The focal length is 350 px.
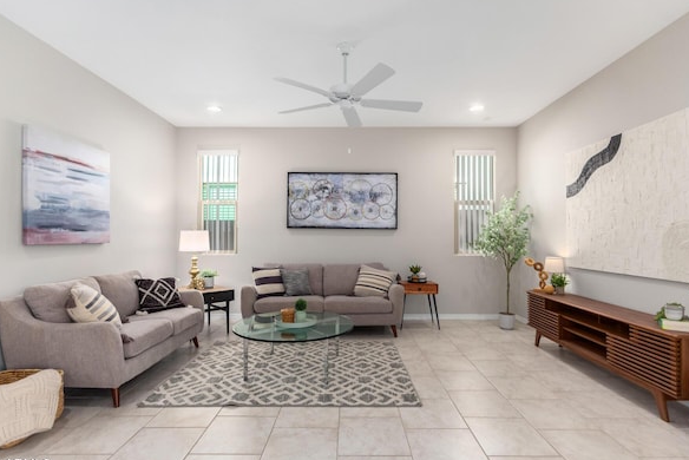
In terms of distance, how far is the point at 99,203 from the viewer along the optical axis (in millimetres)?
3748

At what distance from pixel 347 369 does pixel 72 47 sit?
3.90 meters

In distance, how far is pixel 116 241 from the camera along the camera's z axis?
13.5 feet

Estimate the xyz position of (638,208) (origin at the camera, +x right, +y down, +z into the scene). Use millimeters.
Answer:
(2617, -192, 3140)

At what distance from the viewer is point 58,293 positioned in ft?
9.43

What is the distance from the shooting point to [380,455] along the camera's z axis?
81.5 inches

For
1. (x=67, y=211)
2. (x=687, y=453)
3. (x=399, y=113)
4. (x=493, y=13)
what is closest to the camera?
(x=687, y=453)

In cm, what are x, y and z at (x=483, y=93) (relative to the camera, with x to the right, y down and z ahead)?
(165, -162, 423)

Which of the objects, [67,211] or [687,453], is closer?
[687,453]

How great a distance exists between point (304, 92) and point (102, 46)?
6.46 ft

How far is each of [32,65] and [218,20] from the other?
1.68 m

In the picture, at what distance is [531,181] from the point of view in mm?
5123

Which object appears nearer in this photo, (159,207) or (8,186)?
(8,186)

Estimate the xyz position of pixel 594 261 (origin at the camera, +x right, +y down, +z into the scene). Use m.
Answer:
(2.61, 0.33, 3.69)

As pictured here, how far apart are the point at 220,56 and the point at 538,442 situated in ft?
13.1

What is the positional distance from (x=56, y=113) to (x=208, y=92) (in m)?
1.51

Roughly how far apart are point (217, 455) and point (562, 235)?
169 inches

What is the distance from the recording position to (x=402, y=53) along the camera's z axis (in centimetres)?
331

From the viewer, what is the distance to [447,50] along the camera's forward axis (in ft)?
10.6

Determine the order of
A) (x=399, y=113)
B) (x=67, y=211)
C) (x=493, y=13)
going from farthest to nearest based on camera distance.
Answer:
(x=399, y=113)
(x=67, y=211)
(x=493, y=13)

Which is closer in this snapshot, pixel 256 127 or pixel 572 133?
pixel 572 133

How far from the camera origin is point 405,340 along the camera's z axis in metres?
4.42

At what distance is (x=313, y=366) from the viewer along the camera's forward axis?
3508 millimetres
